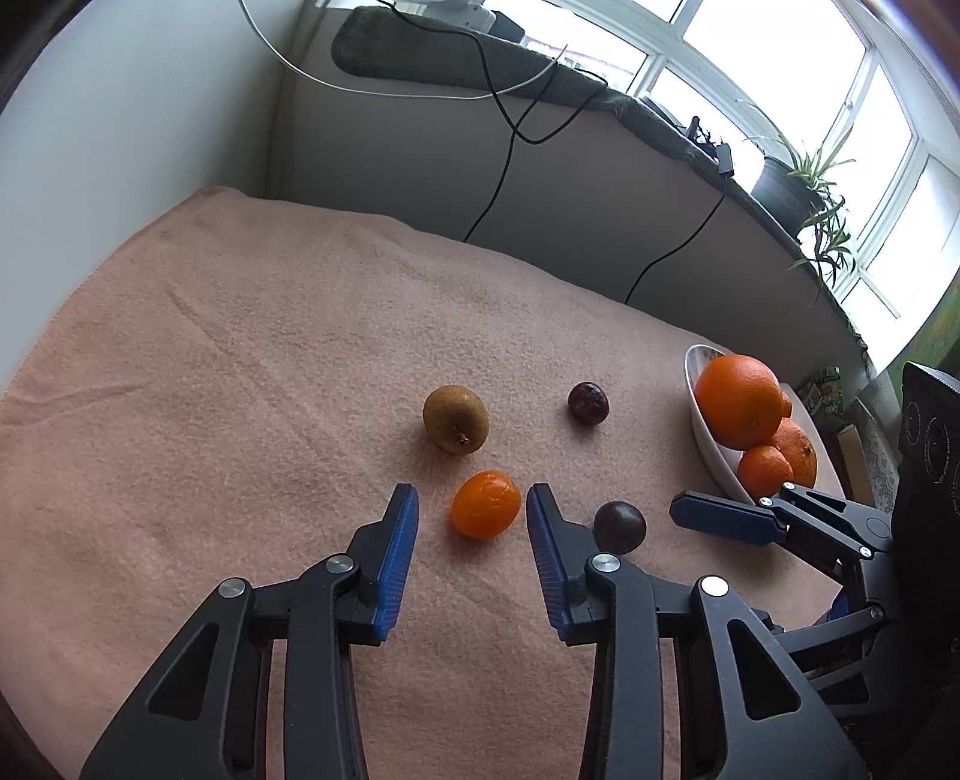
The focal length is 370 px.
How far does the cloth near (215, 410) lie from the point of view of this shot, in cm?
12.7cm
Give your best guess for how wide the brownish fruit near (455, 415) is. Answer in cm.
2.7cm
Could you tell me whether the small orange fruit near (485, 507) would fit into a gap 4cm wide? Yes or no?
Yes
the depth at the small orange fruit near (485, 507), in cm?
13.1cm
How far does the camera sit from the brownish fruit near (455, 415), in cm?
14.6cm
